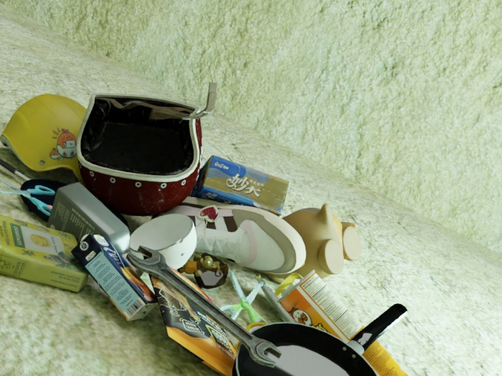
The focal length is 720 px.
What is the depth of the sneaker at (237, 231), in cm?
126.6
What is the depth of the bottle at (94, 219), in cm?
108.2
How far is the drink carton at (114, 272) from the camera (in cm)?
99.5
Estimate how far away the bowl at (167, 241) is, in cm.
118.9
